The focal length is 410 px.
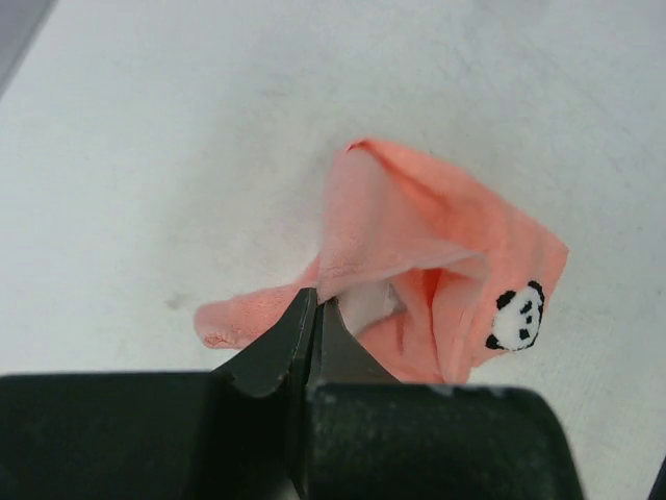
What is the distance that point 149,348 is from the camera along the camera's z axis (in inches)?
14.18

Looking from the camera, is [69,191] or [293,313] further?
[69,191]

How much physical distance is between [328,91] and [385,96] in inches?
2.09

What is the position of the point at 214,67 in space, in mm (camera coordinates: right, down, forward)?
(-109, -176, 383)

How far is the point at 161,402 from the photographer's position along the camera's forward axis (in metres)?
0.032

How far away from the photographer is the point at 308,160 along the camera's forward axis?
1.222 feet

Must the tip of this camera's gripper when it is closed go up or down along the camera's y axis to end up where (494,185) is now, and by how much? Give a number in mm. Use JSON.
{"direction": "up", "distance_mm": 79}

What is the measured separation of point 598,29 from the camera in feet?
1.240

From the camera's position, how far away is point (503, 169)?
36.8 centimetres

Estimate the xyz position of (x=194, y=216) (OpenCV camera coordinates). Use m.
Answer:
(-0.124, -0.035, 0.370)

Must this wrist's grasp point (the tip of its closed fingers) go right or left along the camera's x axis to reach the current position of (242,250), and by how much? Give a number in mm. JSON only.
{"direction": "left", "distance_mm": 74}

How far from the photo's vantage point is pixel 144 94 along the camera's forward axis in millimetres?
382

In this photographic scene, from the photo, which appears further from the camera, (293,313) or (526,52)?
(526,52)

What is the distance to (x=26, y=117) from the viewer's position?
1.254 ft

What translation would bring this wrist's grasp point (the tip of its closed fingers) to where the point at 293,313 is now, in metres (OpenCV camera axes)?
(-0.006, 0.000, -0.031)

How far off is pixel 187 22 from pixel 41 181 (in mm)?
204

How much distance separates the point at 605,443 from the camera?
345 millimetres

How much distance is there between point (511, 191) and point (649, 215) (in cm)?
12.5

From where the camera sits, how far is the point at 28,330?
1.194ft

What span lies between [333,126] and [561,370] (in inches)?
11.60

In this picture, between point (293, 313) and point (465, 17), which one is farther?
point (465, 17)

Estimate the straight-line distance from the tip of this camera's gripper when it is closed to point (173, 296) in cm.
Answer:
25.5

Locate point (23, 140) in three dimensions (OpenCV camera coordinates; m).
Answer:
(-0.289, -0.108, 0.380)

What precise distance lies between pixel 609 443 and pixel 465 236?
0.766 ft

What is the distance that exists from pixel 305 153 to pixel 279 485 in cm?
33.1
